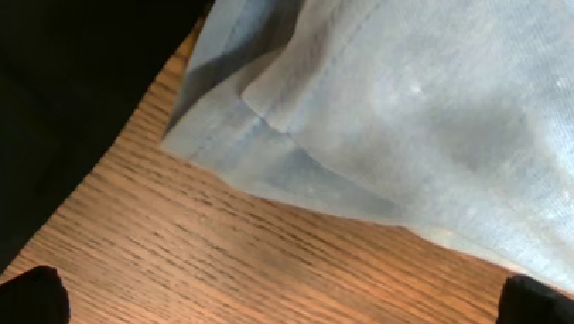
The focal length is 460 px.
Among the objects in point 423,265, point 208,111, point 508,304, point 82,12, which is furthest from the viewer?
point 423,265

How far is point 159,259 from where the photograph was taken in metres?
0.170

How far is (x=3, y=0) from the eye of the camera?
0.121 m

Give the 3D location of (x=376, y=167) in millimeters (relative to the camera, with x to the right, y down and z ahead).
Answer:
(29, 2, 148)

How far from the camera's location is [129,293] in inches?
6.91

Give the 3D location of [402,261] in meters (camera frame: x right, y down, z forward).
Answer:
(0.041, 0.035, 0.168)

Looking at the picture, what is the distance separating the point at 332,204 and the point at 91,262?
0.301ft

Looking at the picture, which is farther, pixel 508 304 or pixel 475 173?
pixel 475 173

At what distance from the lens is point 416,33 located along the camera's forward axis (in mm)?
133

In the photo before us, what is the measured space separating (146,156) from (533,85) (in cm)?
12.7

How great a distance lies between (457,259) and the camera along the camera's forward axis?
0.550 ft

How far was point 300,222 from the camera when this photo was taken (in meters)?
0.164

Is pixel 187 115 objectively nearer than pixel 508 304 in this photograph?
No

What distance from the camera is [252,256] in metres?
0.169

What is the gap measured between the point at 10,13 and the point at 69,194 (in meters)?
0.063

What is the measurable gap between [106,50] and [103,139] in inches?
1.19

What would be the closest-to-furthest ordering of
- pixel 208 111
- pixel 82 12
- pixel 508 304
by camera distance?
pixel 508 304
pixel 82 12
pixel 208 111

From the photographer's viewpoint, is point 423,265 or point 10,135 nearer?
point 10,135

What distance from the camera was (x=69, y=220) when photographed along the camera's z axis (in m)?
0.165

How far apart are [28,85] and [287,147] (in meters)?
0.080

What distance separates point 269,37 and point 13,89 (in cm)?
7.8

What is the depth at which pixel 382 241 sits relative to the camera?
0.165 m

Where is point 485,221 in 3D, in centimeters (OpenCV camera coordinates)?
(6.6, 1.9, 15.4)
